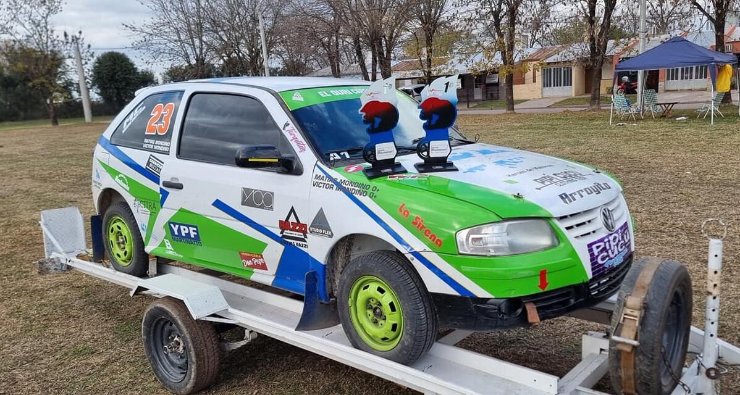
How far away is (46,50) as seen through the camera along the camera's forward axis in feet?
136

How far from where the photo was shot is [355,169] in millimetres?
3566

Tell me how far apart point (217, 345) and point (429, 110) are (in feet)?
6.68

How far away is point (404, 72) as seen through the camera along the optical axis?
39406 millimetres

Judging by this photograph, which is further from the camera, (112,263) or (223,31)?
(223,31)

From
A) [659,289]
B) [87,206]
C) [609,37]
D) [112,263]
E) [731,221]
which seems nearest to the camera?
[659,289]

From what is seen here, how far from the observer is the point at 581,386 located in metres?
2.94

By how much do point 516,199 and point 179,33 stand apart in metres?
37.2

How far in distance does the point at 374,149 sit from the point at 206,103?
1620 mm

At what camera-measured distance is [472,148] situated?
4.30m

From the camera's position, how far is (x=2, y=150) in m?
22.8

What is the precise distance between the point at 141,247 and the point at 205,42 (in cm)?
3370

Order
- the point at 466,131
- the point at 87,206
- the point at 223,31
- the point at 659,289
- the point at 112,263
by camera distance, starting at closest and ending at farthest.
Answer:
1. the point at 659,289
2. the point at 112,263
3. the point at 87,206
4. the point at 466,131
5. the point at 223,31

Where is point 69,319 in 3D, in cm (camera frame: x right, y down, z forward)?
(-268, 109, 549)

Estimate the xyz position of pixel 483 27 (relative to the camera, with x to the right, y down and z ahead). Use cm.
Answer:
(511, -767, 2770)

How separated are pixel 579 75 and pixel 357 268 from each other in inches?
1681

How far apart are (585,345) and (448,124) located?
57.3 inches

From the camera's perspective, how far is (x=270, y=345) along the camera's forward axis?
15.5ft

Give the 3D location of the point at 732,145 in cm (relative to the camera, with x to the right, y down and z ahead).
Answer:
(753, -108, 1276)

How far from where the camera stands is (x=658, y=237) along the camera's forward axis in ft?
21.5

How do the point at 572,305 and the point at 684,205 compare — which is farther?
the point at 684,205

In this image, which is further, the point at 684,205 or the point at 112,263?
the point at 684,205

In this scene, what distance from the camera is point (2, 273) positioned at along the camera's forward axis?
6.98 metres
